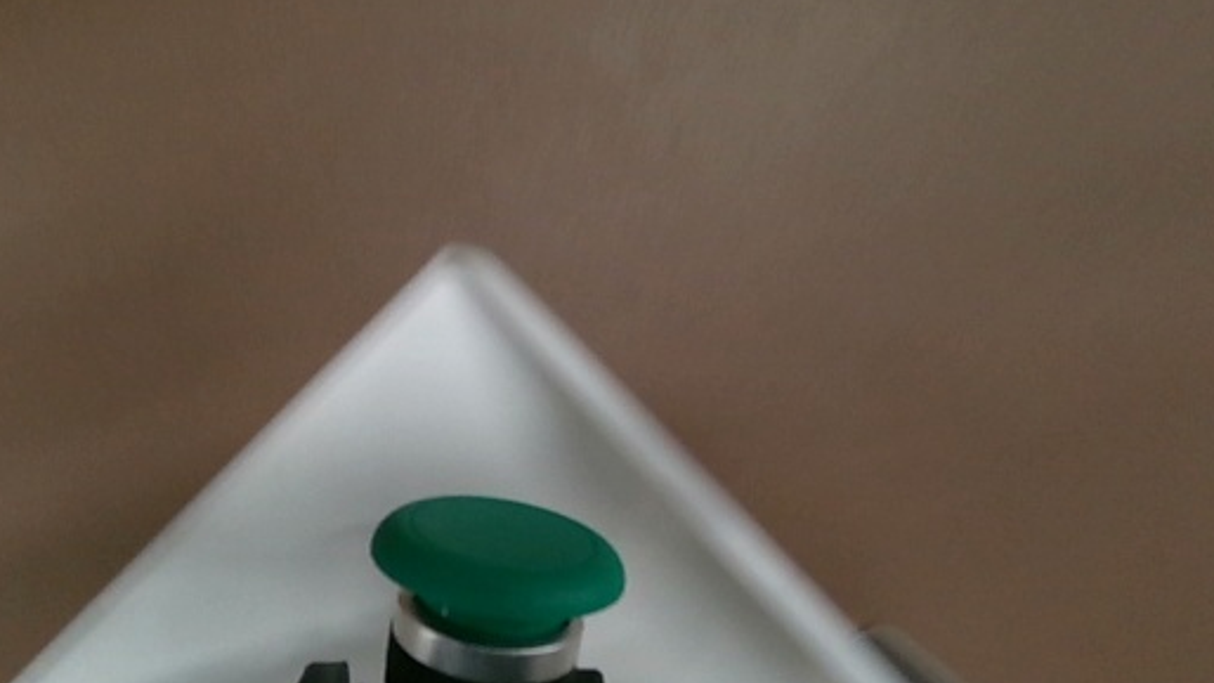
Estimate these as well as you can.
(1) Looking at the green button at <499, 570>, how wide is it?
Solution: 0.038 m
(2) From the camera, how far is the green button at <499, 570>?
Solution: 0.134 m
